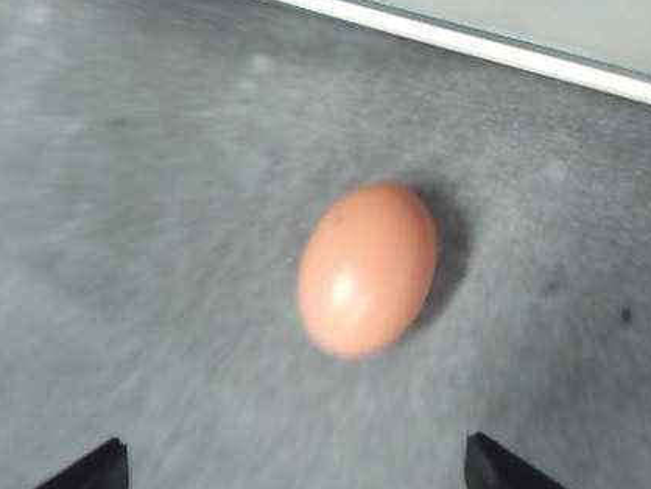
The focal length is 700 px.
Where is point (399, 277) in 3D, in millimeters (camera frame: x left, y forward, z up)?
(-23, 220, -11)

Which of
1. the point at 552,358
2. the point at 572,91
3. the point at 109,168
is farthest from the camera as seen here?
the point at 109,168

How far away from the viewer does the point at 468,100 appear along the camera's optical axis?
268 mm

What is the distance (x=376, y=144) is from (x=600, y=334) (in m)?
0.106

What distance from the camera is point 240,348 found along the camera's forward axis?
26.2 centimetres

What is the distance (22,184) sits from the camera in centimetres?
31.1

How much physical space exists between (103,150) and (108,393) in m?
0.106

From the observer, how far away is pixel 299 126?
0.930ft

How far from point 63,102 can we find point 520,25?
20.3 centimetres

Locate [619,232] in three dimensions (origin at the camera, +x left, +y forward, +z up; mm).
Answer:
(-98, 240, 4)

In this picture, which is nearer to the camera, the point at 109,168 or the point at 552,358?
the point at 552,358

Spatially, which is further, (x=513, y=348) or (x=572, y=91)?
(x=572, y=91)

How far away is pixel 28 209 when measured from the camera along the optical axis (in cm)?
30.6

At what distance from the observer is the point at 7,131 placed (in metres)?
0.322

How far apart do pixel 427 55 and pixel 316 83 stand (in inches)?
1.75

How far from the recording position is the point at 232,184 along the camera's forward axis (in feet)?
0.930

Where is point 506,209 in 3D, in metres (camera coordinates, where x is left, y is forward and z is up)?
(-0.064, 0.252, 0.012)

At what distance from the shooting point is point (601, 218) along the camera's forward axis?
0.797 ft

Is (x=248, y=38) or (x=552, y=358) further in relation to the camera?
(x=248, y=38)

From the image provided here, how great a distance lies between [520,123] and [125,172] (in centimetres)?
16.1

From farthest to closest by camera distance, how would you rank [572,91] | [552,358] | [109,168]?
[109,168] > [572,91] > [552,358]

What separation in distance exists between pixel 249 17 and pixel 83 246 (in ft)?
0.395

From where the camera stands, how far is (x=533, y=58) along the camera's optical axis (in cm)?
23.2
